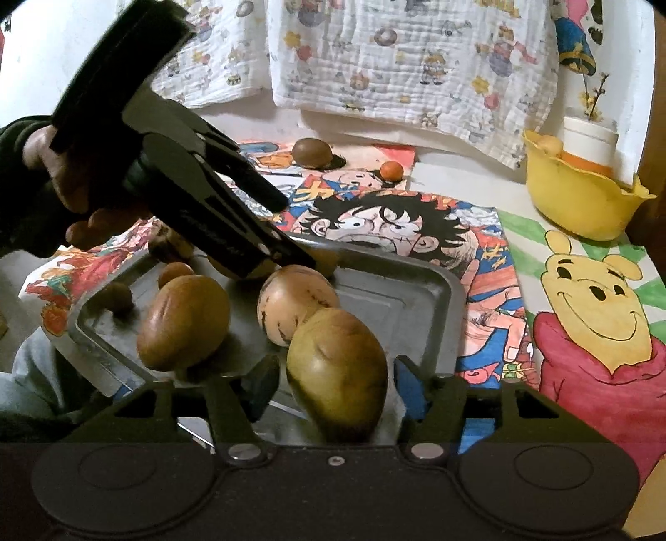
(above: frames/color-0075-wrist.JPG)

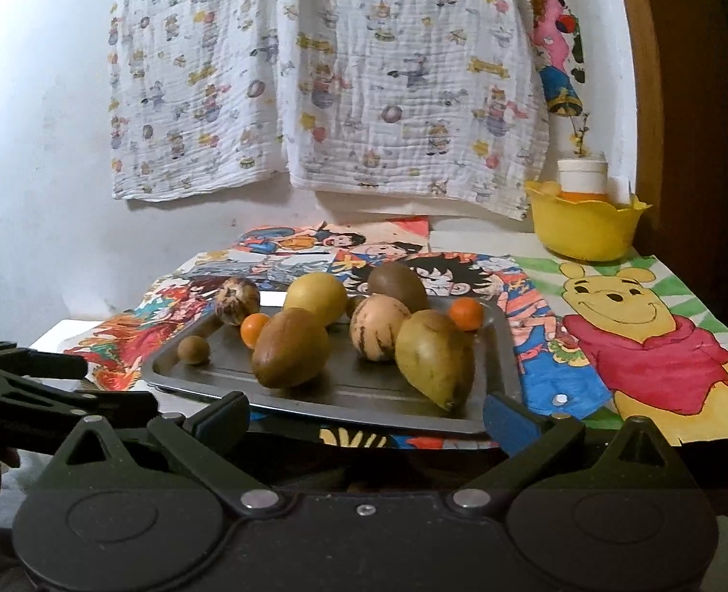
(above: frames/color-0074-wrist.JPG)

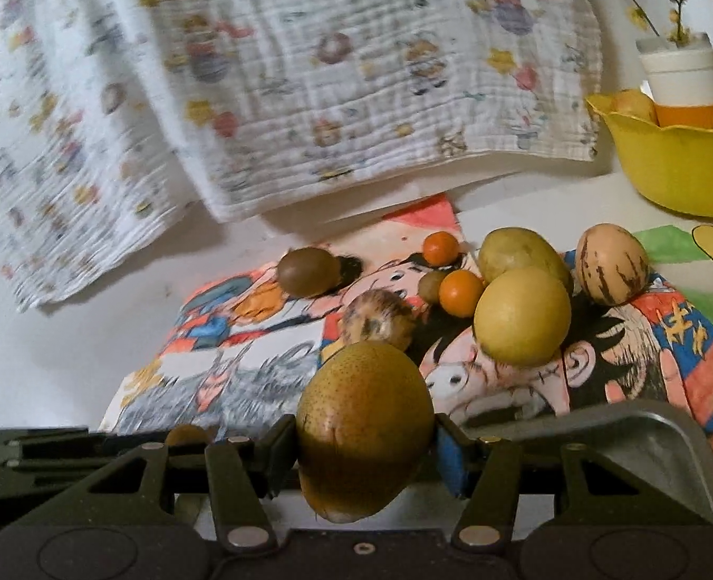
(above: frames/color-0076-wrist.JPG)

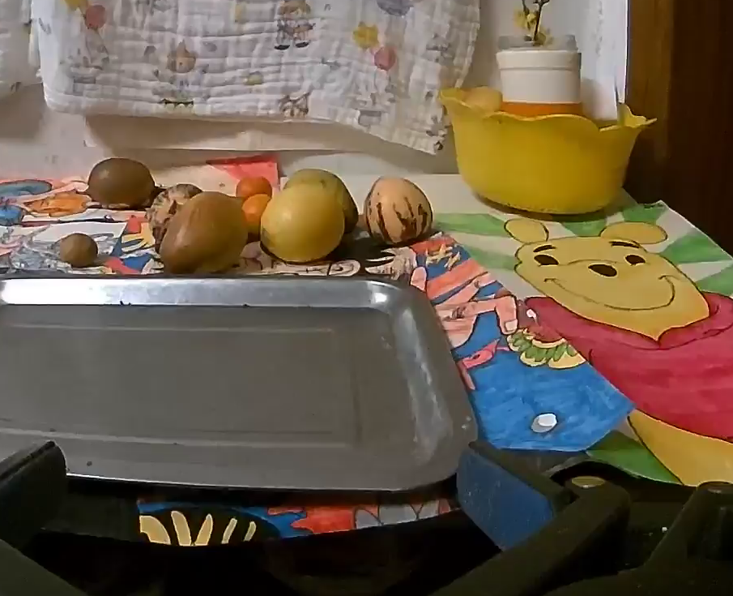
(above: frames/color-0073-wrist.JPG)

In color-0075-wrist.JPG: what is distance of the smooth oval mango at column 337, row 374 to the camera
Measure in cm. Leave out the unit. 12.3
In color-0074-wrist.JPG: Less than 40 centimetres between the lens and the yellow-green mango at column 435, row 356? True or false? true
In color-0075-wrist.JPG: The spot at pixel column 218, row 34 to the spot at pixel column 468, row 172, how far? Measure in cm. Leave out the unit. 54.9
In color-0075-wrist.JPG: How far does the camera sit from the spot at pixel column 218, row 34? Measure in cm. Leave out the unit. 42.7
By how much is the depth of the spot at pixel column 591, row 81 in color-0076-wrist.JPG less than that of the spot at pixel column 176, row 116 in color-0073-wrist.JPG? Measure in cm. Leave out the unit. 27.4
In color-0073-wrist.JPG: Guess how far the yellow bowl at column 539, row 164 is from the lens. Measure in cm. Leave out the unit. 51.0
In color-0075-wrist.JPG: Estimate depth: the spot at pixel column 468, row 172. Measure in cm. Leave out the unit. 47.7
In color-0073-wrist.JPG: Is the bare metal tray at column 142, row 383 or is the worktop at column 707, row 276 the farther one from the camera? worktop
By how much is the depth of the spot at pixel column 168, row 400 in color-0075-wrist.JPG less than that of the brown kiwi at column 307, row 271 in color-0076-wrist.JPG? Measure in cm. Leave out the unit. 31.0
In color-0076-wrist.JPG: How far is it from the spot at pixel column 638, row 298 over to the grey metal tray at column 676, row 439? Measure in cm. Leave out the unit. 11.9
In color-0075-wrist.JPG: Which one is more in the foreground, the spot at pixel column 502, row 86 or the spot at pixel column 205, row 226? spot at pixel column 205, row 226
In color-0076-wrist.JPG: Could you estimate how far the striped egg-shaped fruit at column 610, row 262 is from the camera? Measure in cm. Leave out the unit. 20.7
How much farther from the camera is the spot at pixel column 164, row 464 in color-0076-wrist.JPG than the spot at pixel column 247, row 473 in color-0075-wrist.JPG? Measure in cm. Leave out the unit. 2.7
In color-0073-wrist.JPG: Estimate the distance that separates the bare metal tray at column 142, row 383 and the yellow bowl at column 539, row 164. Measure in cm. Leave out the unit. 38.2
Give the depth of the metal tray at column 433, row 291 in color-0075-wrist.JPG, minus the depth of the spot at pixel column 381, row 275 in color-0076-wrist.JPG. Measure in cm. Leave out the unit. -14.0
